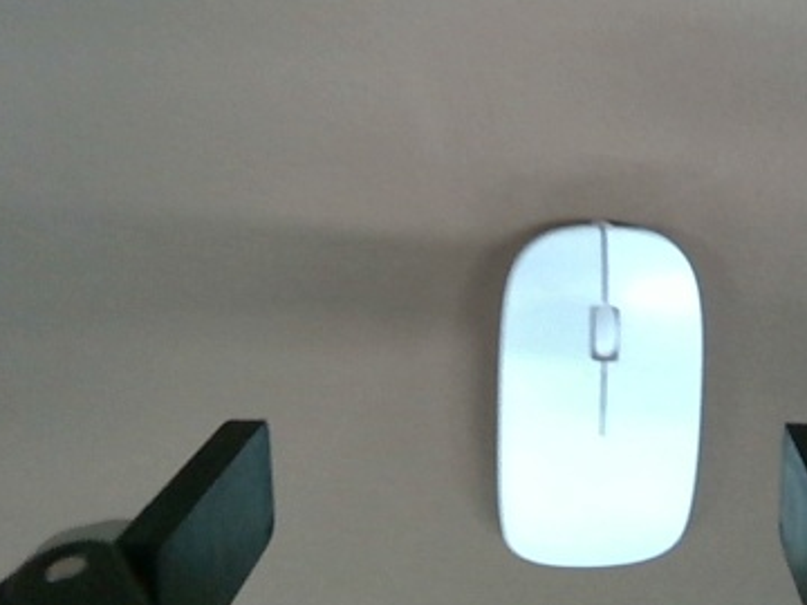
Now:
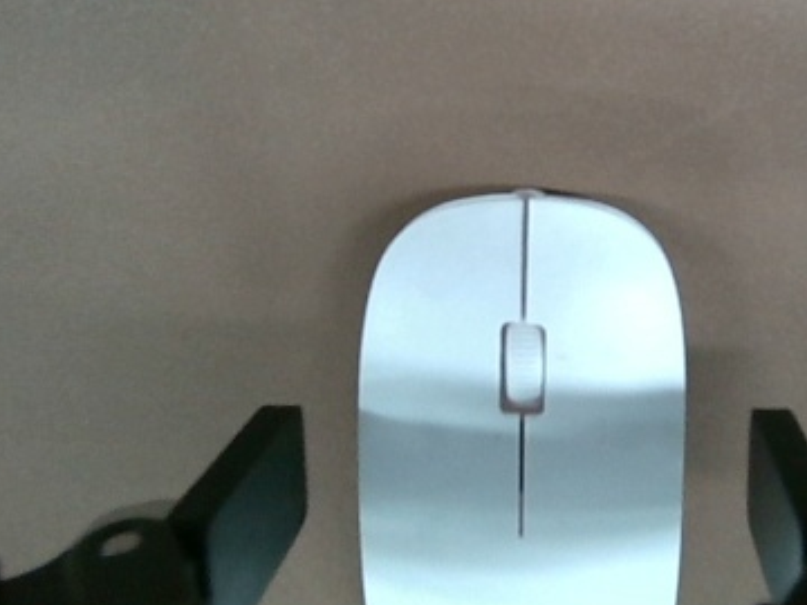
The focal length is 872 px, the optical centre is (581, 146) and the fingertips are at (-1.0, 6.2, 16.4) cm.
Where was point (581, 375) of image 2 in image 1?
[639, 338]
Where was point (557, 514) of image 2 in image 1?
[624, 422]
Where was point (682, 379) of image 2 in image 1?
[700, 341]
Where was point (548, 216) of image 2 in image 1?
[617, 241]
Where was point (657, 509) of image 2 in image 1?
[686, 418]
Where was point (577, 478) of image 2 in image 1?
[636, 401]
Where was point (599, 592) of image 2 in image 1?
[649, 470]
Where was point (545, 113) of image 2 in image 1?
[611, 173]
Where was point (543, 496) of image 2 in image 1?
[616, 411]
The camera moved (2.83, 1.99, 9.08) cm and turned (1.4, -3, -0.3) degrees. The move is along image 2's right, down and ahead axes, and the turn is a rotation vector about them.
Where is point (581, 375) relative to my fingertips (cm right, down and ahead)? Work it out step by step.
Match in image 1: (639, 338)
Lens distortion: small
Without the rotation = (639, 338) rotated by (-1.4, 3, 0.3) degrees = (684, 362)
Parallax in x = 684 - 581 = 103 px
Pixels from centre = 684 - 581 = 103 px
Depth = (focal length * move right - pixels from centre * move ahead) / parallax = (872 * 2.83 - 103 * 9.08) / 103 = (2467.76 - 935.24) / 103 = 1532.52 / 103 = 14.9 cm
Right of the camera = (x - centre x) * depth / focal length = (581 - 581) * 14.9 / 872 = 0.0 cm
Down from the camera = (y - centre y) * depth / focal length = (375 - 146) * 14.9 / 872 = 3.9 cm
From the fingertips = (right, down, depth) - fingertips = (0.0, 3.9, 14.9) - (-1.0, 6.2, 16.4) = (1.0, -2.3, -1.5) cm
Between the fingers? no
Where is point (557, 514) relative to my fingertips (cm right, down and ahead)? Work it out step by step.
Match in image 1: (624, 422)
Lens distortion: small
Without the rotation = (624, 422) rotated by (-1.4, 3, 0.3) degrees = (669, 447)
Parallax in x = 669 - 557 = 112 px
Pixels from centre = 669 - 581 = 88 px
Depth = (focal length * move right - pixels from centre * move ahead) / parallax = (872 * 2.83 - 88 * 9.08) / 112 = (2467.76 - 799.04) / 112 = 1668.72 / 112 = 14.9 cm
Right of the camera = (x - centre x) * depth / focal length = (557 - 581) * 14.9 / 872 = -0.4 cm
Down from the camera = (y - centre y) * depth / focal length = (514 - 146) * 14.9 / 872 = 6.3 cm
From the fingertips = (right, down, depth) - fingertips = (-0.4, 6.3, 14.9) - (-1.0, 6.2, 16.4) = (0.6, 0.1, -1.5) cm
Between the fingers? yes
